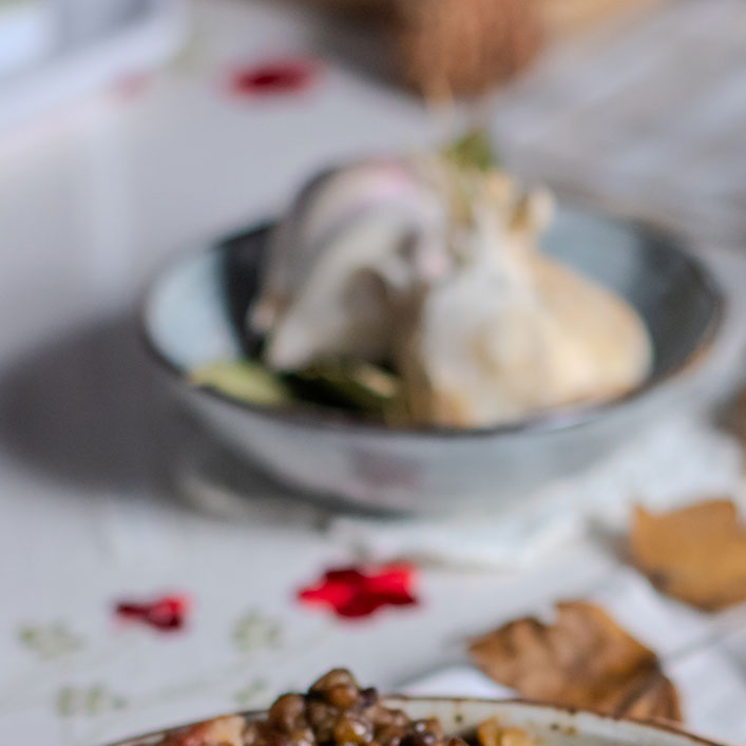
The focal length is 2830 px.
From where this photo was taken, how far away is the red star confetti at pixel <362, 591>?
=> 69.2 cm from the camera.
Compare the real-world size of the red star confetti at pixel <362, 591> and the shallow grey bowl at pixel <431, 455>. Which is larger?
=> It's the shallow grey bowl.
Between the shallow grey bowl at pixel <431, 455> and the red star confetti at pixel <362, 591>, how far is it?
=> Somewhere around 4.1 cm.
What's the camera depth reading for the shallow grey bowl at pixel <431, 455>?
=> I'd estimate 67.2 cm.
